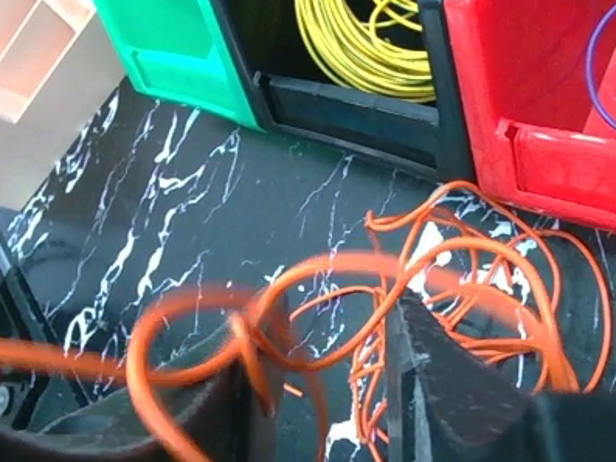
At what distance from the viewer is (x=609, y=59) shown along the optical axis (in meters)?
0.213

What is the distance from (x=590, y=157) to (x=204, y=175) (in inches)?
9.52

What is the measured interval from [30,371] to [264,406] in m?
0.369

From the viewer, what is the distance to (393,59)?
0.822 ft

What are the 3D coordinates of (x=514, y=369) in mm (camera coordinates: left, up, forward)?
(-68, -46, 217)

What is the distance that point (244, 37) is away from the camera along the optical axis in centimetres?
26.9

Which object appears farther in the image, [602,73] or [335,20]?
[335,20]

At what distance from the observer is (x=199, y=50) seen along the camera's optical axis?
38.7 centimetres

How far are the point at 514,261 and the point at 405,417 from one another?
139 mm

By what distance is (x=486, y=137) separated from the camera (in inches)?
7.48

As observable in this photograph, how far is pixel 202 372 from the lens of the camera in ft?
0.310

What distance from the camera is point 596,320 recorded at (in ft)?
0.662

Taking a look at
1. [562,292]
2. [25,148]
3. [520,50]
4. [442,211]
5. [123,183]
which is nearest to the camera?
[520,50]

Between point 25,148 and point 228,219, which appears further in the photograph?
point 25,148

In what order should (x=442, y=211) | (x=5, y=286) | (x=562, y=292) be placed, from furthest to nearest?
(x=5, y=286)
(x=442, y=211)
(x=562, y=292)

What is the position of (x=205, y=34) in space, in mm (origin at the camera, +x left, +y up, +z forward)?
(57, 111, 386)

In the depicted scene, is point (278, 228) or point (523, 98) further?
point (278, 228)

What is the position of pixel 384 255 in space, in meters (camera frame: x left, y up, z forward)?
(-0.031, -0.010, 0.270)

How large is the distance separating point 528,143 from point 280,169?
6.49 inches

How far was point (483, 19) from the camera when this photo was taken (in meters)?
0.171

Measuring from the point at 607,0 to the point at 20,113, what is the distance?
39.3 centimetres

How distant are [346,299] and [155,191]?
17.4 cm

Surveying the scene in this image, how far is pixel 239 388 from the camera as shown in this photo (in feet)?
0.335
